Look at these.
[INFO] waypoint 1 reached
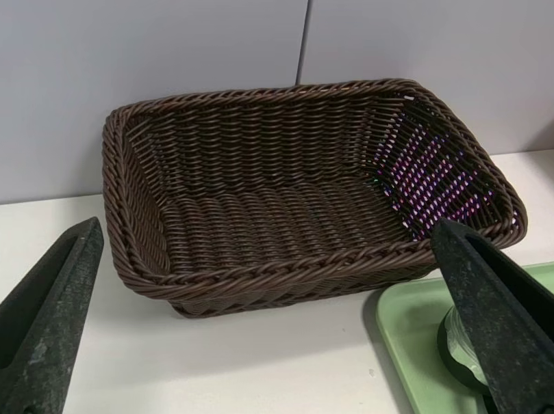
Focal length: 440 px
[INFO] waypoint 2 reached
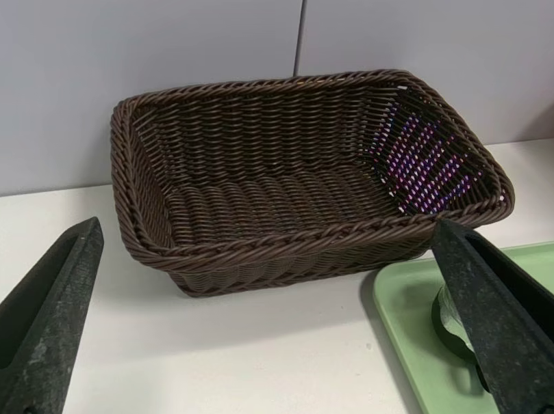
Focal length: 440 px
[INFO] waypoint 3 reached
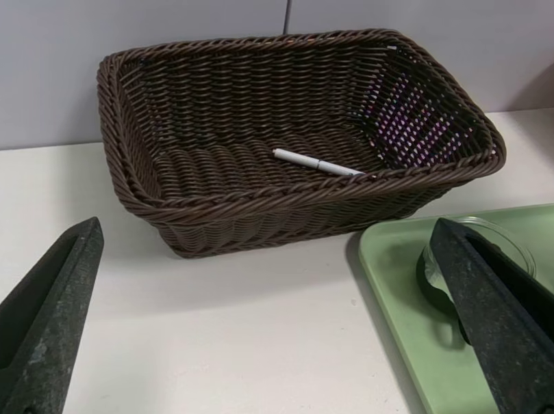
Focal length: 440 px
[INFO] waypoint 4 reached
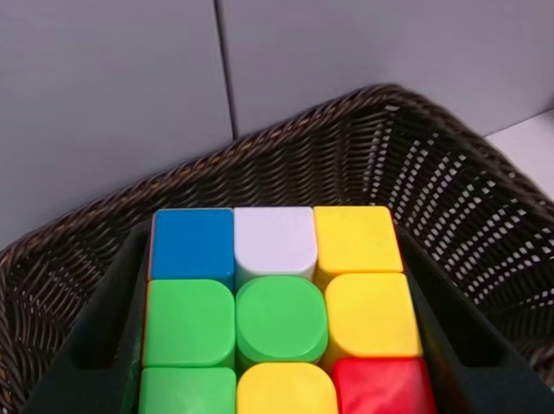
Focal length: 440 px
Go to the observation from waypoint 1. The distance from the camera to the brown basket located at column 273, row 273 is 0.280 m.
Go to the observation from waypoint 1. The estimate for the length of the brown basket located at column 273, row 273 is 0.299 m.
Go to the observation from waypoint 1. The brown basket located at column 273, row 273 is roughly 0.191 m across.
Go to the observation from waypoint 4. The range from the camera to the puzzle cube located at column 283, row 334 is 0.083 m.
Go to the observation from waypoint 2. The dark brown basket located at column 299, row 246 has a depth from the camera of 0.295 m.
